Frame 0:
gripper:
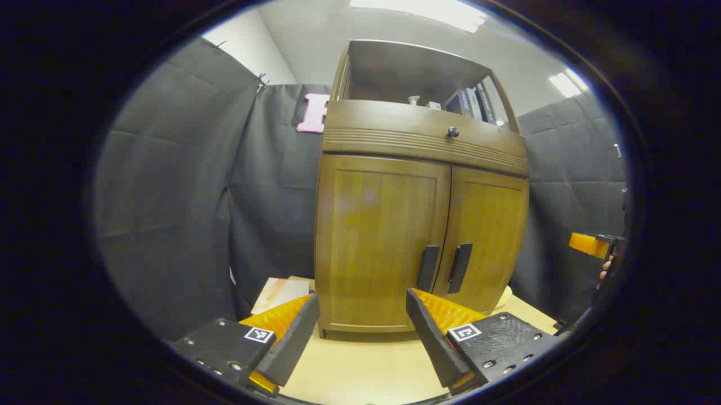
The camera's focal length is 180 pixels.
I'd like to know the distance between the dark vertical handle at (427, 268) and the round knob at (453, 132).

Roughly 35.9cm in a straight line.

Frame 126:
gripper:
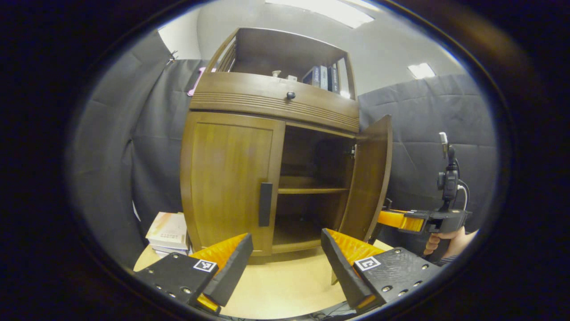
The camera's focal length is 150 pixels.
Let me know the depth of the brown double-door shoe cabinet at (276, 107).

That's 39.6cm.

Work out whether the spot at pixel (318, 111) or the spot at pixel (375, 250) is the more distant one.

That's the spot at pixel (318, 111).

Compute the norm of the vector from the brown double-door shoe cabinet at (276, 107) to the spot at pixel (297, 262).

~72.9cm

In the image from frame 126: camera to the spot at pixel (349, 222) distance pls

42.3cm, roughly.

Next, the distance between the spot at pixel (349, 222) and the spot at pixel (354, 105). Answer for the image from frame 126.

Around 50.1cm, point to point.

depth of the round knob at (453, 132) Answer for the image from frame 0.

35.0cm, roughly.

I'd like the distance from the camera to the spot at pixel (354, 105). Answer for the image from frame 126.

The camera is 47.6cm from the spot at pixel (354, 105).

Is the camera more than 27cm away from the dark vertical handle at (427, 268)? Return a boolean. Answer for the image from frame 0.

True

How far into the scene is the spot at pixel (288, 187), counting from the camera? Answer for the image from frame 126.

Somewhere near 48.4cm.

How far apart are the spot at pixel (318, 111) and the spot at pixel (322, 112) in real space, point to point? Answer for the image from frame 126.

Approximately 1.6cm.

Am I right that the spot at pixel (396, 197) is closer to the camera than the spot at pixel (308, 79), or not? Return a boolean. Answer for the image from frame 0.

True

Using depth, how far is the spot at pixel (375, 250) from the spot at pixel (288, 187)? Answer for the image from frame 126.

Roughly 40.8cm in a straight line.

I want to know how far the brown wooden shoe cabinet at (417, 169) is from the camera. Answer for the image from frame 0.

It's roughly 37.8cm from the lens.

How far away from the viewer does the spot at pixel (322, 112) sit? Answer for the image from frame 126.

Its depth is about 44.1cm.

